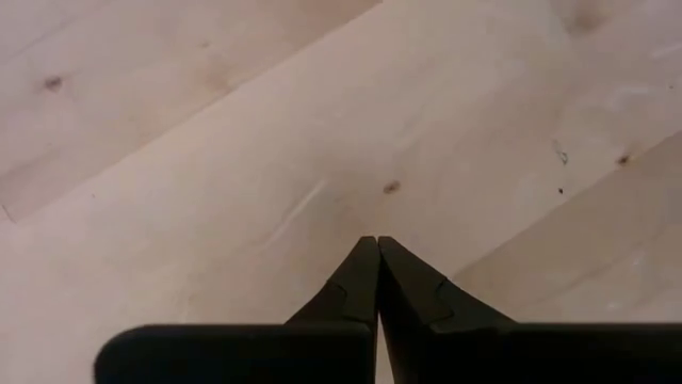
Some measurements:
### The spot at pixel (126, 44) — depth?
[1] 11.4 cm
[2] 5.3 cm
1

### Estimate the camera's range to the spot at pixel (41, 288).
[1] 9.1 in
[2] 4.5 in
2

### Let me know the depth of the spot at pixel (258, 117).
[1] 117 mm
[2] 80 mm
1

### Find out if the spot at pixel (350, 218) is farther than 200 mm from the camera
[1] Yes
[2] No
2

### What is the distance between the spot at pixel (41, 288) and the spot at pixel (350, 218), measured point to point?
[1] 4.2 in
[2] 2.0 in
1

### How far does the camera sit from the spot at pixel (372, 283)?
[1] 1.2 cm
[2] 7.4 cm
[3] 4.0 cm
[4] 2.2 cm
2

